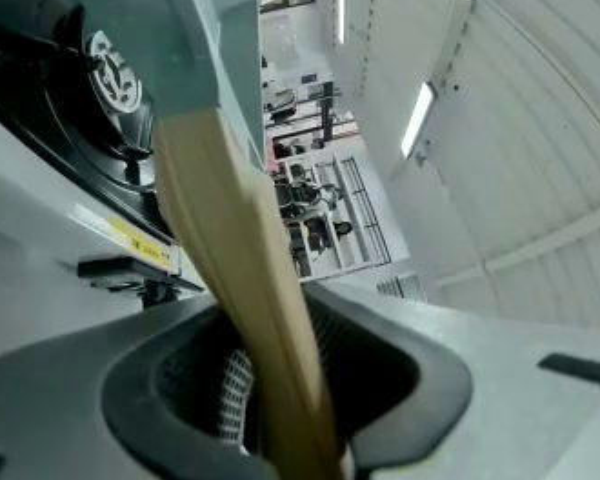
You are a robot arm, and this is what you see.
Give me the difference in range between pixel (435, 173) and pixel (148, 191), the first being farther.
[1] 3.1 m
[2] 4.5 m
Answer:
1
How far is pixel (313, 53) from where the picture was taken?
[1] 11.2 m
[2] 2.5 m
[3] 4.1 m
[4] 6.7 m
Answer:
3
depth from camera for pixel (526, 264)
[1] 2.2 m
[2] 1.4 m
Answer:
1
Pixel (151, 250) vs pixel (448, 170), which is nearer the lens?
[1] pixel (151, 250)
[2] pixel (448, 170)
Answer:
1
How far is pixel (151, 250) located from pixel (439, 180)?
[1] 3.7 m
[2] 1.8 m
Answer:
1
Please verify whether the lens is less than 2 m from pixel (439, 180).
[1] Yes
[2] No
Answer:
2
Quick check: how far is pixel (526, 264) from pixel (448, 170)?
[1] 0.5 m
[2] 0.8 m
[3] 1.4 m
[4] 2.4 m
Answer:
3
How much is the distance from pixel (435, 173) to pixel (313, 53)?
[1] 12.8 m
[2] 3.0 m
[3] 4.8 m
[4] 7.9 m
Answer:
2
